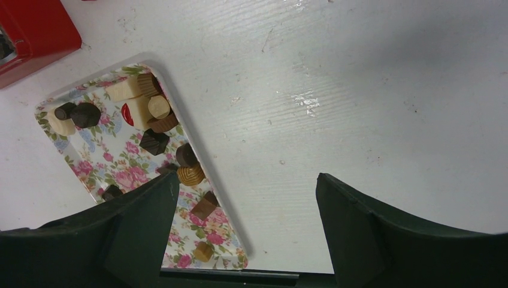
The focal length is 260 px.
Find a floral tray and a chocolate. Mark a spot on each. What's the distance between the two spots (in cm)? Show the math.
Floral tray: at (108, 161), depth ≈ 35.5 cm
Chocolate: at (154, 140), depth ≈ 29.1 cm
Difference across the image ≈ 9.2 cm
Depth difference = 35.5 - 29.1 = 6.4 cm
Straight-line distance = √(difference across the image² + depth difference²) = √(9.2² + 6.4²) = 11.2 cm
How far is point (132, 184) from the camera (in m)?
0.363
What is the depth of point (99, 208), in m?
0.090
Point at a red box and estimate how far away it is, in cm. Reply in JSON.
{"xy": [36, 23], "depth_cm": 23.7}
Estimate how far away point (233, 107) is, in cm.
26.3
